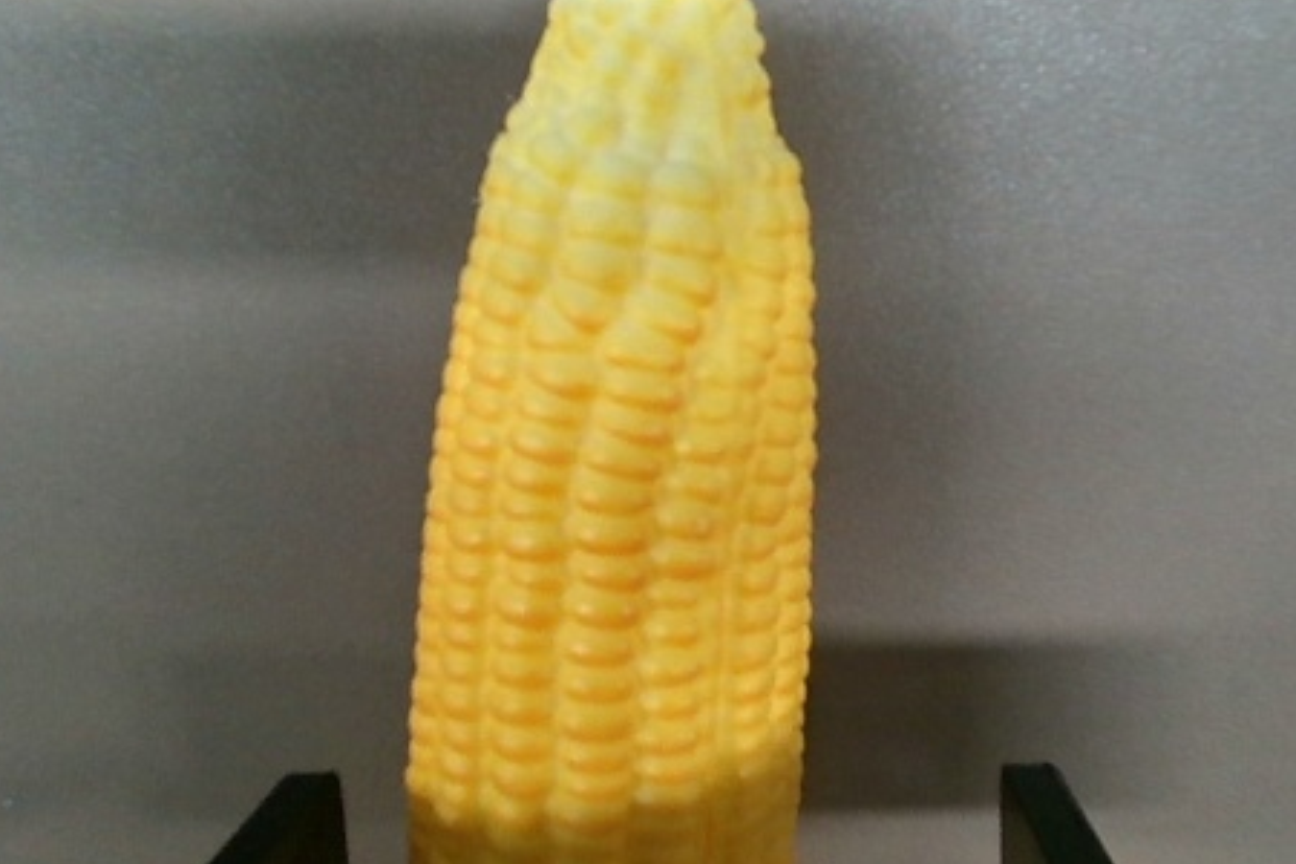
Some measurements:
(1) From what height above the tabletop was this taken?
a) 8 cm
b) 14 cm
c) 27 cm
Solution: b)
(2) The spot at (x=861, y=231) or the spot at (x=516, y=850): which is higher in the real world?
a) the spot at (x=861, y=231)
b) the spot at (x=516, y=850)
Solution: b)
